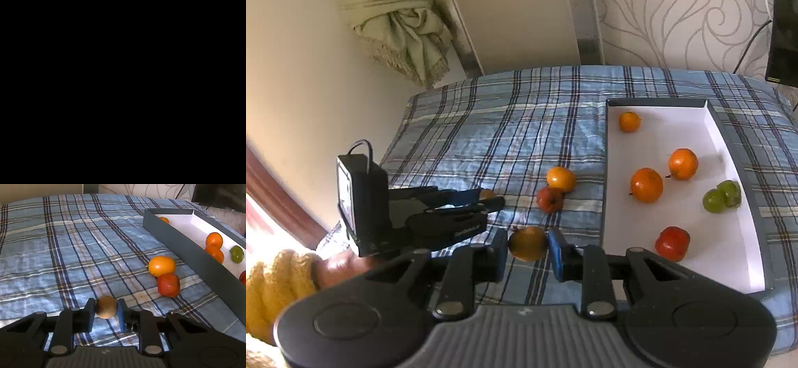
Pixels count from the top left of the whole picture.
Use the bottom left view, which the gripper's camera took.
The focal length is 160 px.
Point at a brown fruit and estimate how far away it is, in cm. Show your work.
Pixel: (106, 307)
Endpoints: (106, 295), (106, 319)
Apparent span = 319 - 295 = 24 px
Physical span: about 2.4 cm
Distance = focal length * physical span / apparent span = 160 * 2.4 / 24 = 16.0 cm
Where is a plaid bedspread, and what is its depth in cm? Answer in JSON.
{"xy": [22, 259], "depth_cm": 22.7}
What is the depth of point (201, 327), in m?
0.074
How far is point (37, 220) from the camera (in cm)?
32.2
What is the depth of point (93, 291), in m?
0.192
